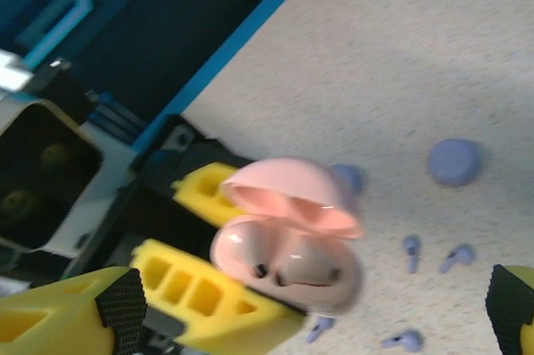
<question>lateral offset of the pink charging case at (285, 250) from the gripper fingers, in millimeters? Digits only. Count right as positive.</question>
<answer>-8</answer>
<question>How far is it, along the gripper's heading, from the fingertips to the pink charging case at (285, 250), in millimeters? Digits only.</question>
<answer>21</answer>
